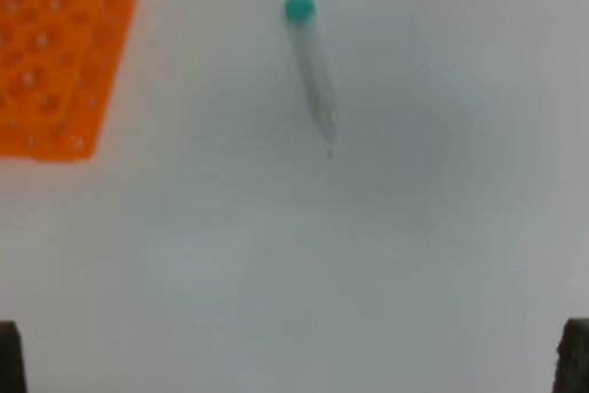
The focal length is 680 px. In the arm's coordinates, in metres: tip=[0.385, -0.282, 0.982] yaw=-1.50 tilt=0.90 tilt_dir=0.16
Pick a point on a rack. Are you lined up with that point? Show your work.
Rack: pixel (5, 66)
Going straight down, the gripper lands: below the picture
Gap right in the picture ≈ -0.194 m
Gap up in the picture ≈ 0.258 m
Picture right, in the arm's axes = (cos(yaw), sin(yaw)) = (cos(-1.50), sin(-1.50)) = (0.071, -0.997)
Picture up, in the arm's axes = (-sin(yaw), cos(yaw)) = (0.997, 0.071)
Move = gap right × picture right + gap up × picture up = -0.194 × (0.071, -0.997) + 0.258 × (0.997, 0.071) = (0.243, 0.212) m
Target = tip + move = (0.385, -0.282) + (0.243, 0.212) = (0.628, -0.070) m
Distance to move = √(0.243² + 0.212²) = 0.322 m
Lined up (within 0.02 m)? 0.322 ≥ 0.02, so no
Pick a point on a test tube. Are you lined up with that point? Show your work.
Test tube: pixel (311, 72)
Going straight down, the gripper lands: below the picture
Gap right in the picture ≈ 0.002 m
Gap up in the picture ≈ 0.275 m
Picture right, in the arm's axes = (cos(yaw), sin(yaw)) = (cos(-1.50), sin(-1.50)) = (0.071, -0.997)
Picture up, in the arm's axes = (-sin(yaw), cos(yaw)) = (0.997, 0.071)
Move = gap right × picture right + gap up × picture up = 0.002 × (0.071, -0.997) + 0.275 × (0.997, 0.071) = (0.274, 0.018) m
Target = tip + move = (0.385, -0.282) + (0.274, 0.018) = (0.659, -0.264) m
Distance to move = √(0.274² + 0.018²) = 0.275 m
Lined up (within 0.02 m)? 0.275 ≥ 0.02, so no
